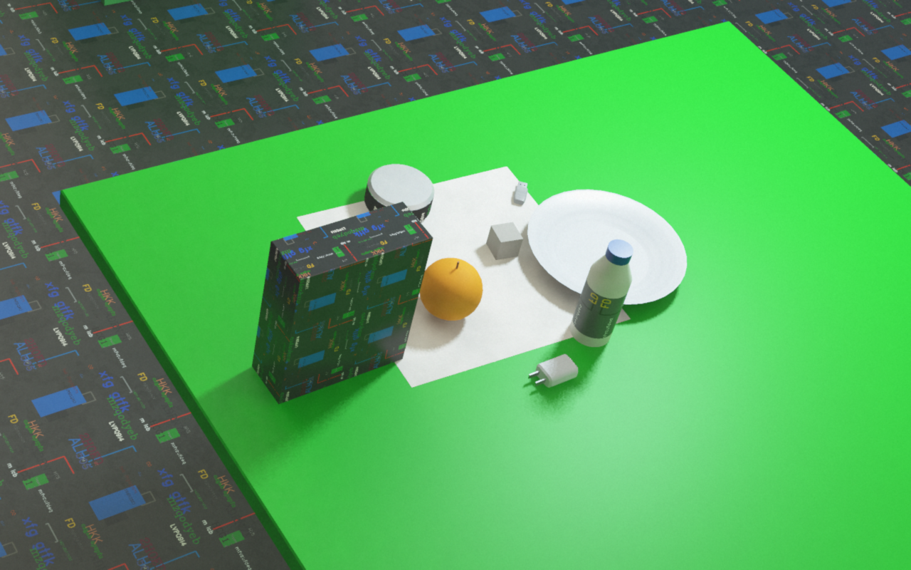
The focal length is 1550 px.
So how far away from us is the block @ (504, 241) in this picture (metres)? I'd estimate 1.90 m.
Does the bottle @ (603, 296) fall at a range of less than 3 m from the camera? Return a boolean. True
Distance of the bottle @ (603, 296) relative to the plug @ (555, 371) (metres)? ~0.10 m
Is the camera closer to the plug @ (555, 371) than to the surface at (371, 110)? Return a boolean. True
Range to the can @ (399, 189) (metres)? The depth is 1.92 m.
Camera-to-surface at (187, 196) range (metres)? Somewhere near 1.89 m.
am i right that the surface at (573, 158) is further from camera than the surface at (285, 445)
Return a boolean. True
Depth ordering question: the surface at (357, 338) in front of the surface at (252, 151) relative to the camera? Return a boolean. True
